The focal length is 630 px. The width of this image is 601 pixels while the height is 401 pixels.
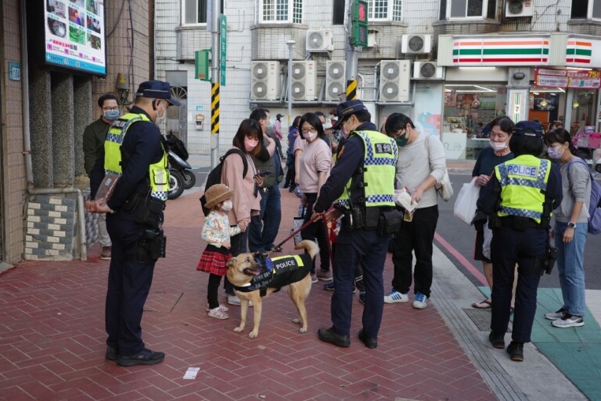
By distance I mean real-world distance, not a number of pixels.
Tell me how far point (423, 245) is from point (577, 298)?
1495 mm

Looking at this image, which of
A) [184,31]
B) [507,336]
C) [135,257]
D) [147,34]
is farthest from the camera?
[184,31]

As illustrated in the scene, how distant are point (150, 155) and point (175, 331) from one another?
5.91 feet

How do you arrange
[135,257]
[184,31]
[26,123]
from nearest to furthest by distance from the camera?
1. [135,257]
2. [26,123]
3. [184,31]

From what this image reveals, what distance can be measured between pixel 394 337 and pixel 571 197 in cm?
203

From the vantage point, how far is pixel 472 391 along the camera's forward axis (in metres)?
4.48

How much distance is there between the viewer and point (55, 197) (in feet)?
24.5

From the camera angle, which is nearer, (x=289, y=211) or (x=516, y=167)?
(x=516, y=167)

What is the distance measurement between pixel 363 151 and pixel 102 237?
413cm

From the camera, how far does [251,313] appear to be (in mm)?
5996

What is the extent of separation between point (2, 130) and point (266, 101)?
16.2 m

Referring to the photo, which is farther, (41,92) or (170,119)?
(170,119)

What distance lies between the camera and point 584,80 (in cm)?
2214

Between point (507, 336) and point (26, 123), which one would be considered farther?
point (26, 123)

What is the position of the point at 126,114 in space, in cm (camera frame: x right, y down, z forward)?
(-126, -62, 452)

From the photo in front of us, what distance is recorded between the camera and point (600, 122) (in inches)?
897

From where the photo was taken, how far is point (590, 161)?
22484 mm

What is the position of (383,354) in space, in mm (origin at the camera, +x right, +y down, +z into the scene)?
(677, 1255, 5094)

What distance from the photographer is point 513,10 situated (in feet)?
70.2

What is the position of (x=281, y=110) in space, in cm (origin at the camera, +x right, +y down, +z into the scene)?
(-69, -332, 2322)

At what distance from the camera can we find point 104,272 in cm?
712

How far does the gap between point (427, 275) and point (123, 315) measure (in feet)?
10.3

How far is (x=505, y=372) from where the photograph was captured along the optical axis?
485 cm
